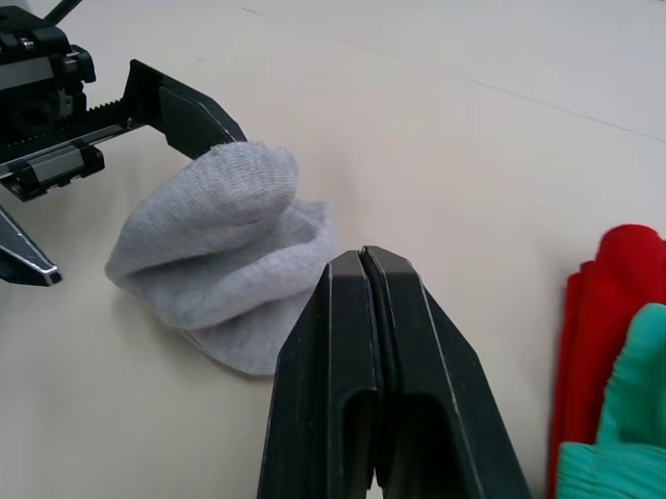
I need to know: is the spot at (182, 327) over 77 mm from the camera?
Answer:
yes
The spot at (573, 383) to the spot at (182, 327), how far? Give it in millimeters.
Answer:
156 mm
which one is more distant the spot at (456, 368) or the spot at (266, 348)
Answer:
the spot at (266, 348)
